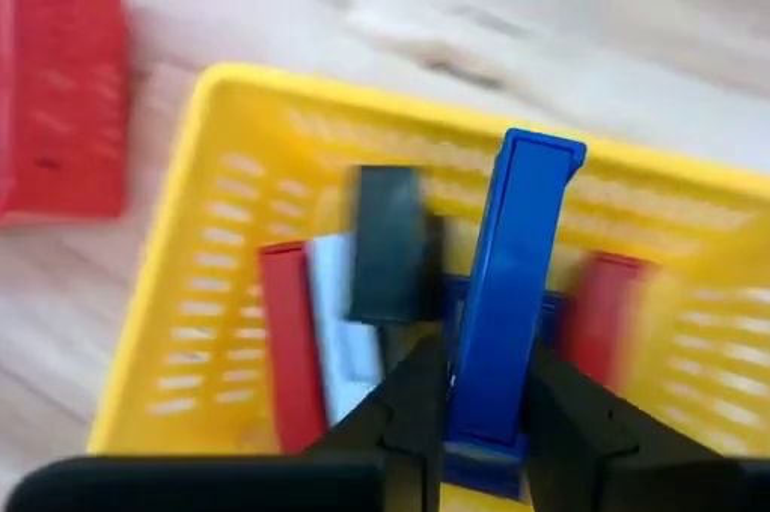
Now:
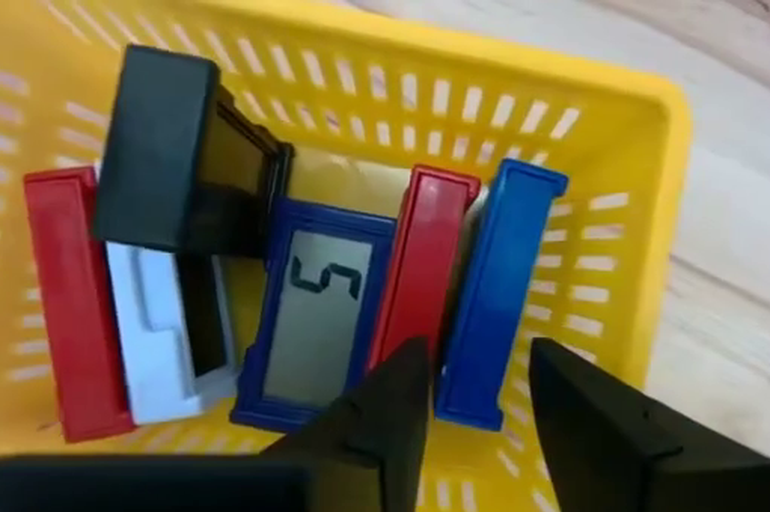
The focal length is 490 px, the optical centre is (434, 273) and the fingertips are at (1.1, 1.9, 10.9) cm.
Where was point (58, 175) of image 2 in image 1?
[285, 248]
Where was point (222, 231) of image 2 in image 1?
[413, 304]
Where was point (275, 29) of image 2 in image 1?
[476, 139]
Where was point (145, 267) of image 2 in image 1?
[349, 333]
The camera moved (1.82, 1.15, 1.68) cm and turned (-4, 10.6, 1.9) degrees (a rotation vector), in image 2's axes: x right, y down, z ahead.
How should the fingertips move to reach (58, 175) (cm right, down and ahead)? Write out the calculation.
Match in image 1: (285, 248)
Lens distortion: small
Corrected for the turn = (285, 248) rotated by (4, -10.6, -1.9) degrees = (176, 217)
Disparity in x = 176 − 58 = 118 px
Pixels from centre = 176 − 434 = -258 px
Depth = (focal length × move right − pixels from centre × move ahead) / disparity = (490 × 1.82 − (-258) × 1.68) / 118 = (891.8 − (-433.44)) / 118 = 1325.24 / 118 = 11.2 cm
Right of the camera = (x − centre x) × depth / focal length = (58 − 434) × 11.2 / 490 = -8.6 cm
Down from the camera = (y − centre y) × depth / focal length = (175 − 273) × 11.2 / 490 = -2.2 cm
From the fingertips = (right, down, depth) − fingertips = (-8.6, -2.2, 11.2) − (1.1, 1.9, 10.9) = (-9.7, -4.1, 0.3) cm
Between the fingers? no
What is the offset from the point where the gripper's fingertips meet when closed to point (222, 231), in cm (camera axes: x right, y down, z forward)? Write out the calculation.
Match in image 1: (413, 304)
Lens distortion: small
Corrected for the turn = (413, 304) rotated by (4, -10.6, -1.9) degrees = (321, 272)
Disparity in x = 321 − 222 = 99 px
Pixels from centre = 321 − 434 = -113 px
Depth = (focal length × move right − pixels from centre × move ahead) / disparity = (490 × 1.82 − (-113) × 1.68) / 99 = (891.8 − (-189.84)) / 99 = 1081.64 / 99 = 10.9 cm
Right of the camera = (x − centre x) × depth / focal length = (222 − 434) × 10.9 / 490 = -4.7 cm
Down from the camera = (y − centre y) × depth / focal length = (231 − 273) × 10.9 / 490 = -0.9 cm
From the fingertips = (right, down, depth) − fingertips = (-4.7, -0.9, 10.9) − (1.1, 1.9, 10.9) = (-5.8, -2.8, 0.0) cm
Between the fingers? no
